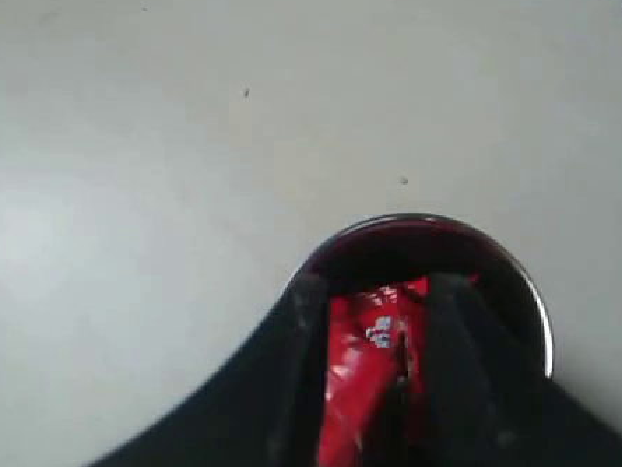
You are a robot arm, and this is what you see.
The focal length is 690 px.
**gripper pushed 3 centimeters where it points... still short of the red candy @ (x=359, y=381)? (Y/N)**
N.

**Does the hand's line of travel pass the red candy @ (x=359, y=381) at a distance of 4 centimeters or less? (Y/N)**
Y.

